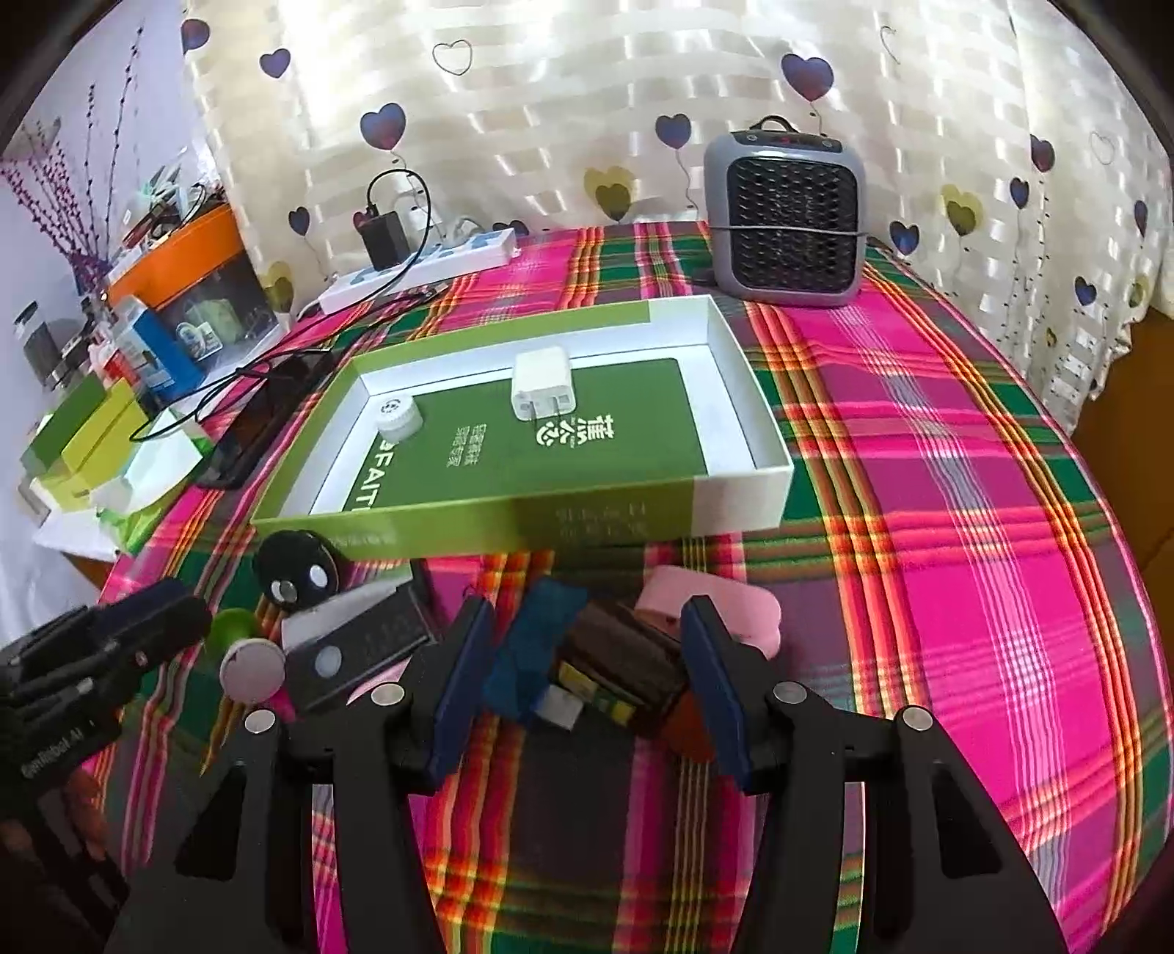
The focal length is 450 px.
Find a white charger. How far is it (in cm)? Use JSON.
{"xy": [541, 382], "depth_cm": 22.9}
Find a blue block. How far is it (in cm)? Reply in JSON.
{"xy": [535, 646], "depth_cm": 14.2}
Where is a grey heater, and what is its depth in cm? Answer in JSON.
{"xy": [785, 219], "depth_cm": 24.1}
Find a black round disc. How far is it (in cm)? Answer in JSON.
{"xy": [296, 569], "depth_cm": 17.2}
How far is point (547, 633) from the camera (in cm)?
14.5
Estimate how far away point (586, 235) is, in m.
0.474
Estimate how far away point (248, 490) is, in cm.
25.3
